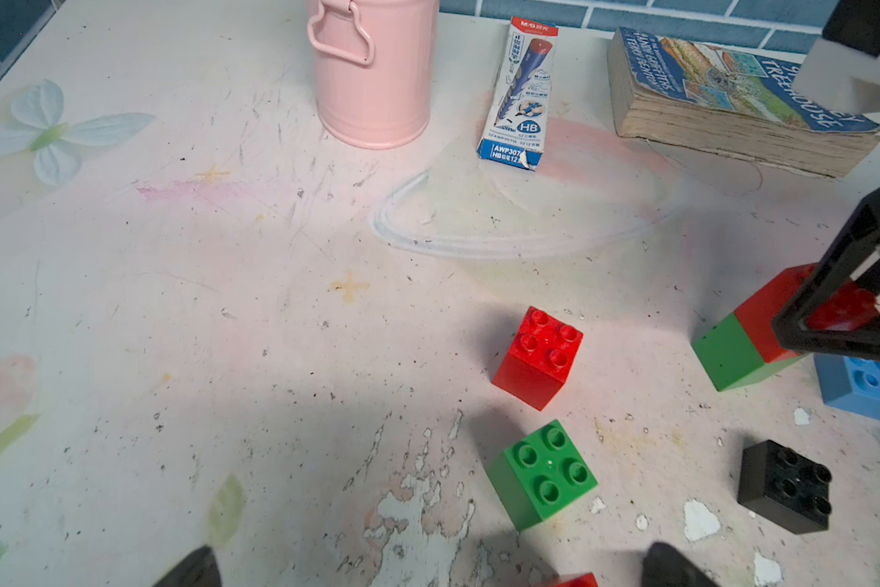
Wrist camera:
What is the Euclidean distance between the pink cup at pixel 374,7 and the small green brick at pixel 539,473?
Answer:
0.264 m
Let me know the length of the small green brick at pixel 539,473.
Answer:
0.044 m
